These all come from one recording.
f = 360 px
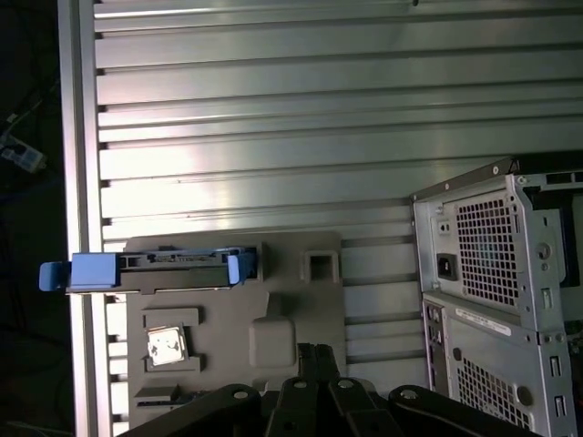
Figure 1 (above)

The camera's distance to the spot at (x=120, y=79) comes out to 376 mm.
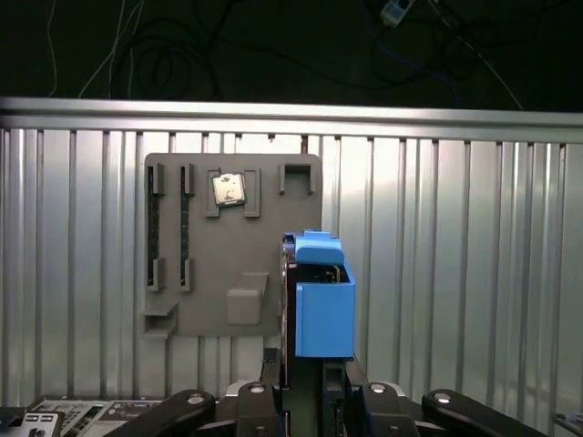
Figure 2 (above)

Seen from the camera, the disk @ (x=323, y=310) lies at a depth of 119 mm.
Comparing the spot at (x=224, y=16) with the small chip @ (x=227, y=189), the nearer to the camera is the small chip @ (x=227, y=189).
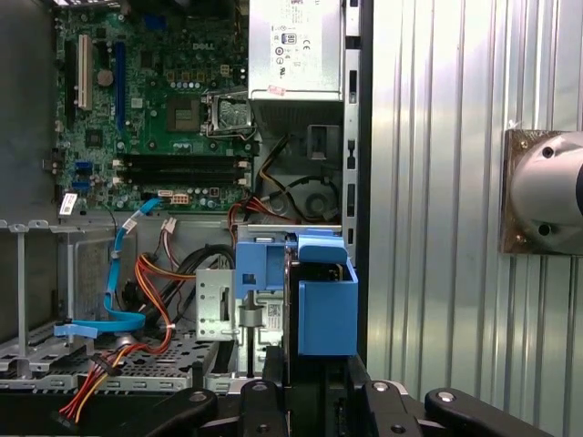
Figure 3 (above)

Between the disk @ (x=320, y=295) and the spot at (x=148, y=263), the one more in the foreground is the disk @ (x=320, y=295).
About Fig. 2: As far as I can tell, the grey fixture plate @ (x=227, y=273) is 427 mm from the camera.
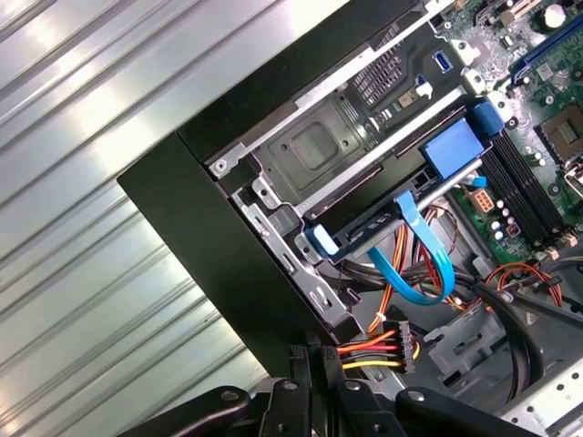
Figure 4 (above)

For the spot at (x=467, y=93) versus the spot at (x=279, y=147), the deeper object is the spot at (x=279, y=147).
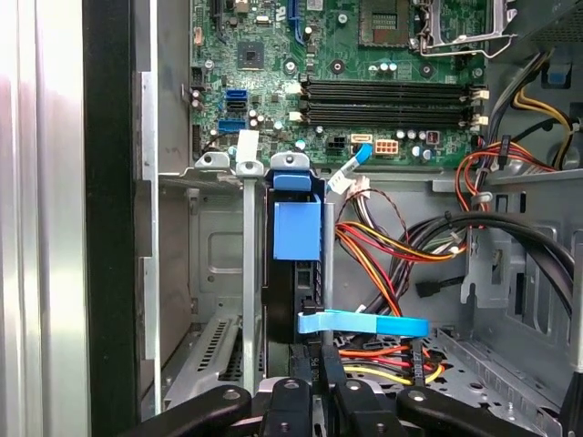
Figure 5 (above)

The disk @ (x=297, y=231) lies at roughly 163 mm from the camera.
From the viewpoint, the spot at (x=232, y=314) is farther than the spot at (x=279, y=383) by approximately 200 mm.
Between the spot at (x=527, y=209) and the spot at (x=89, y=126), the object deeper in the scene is the spot at (x=527, y=209).
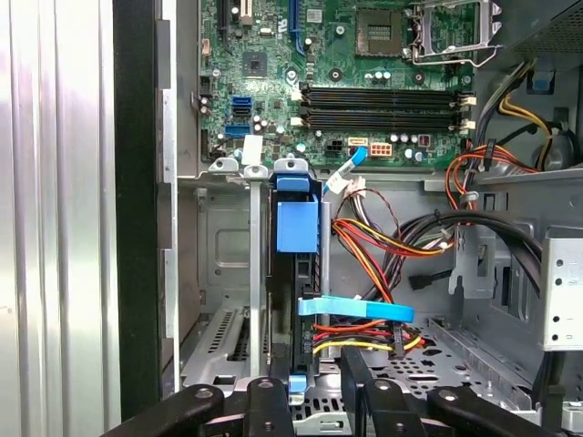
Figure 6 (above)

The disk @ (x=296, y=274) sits 191 mm from the camera.
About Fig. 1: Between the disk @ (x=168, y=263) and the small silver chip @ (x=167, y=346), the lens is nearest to the disk.
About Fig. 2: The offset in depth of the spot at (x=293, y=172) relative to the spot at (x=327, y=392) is 303 mm.
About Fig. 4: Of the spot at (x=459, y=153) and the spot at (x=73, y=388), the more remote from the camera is the spot at (x=73, y=388).
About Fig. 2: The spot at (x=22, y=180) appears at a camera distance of 428 mm.
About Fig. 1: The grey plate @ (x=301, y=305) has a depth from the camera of 364 mm.
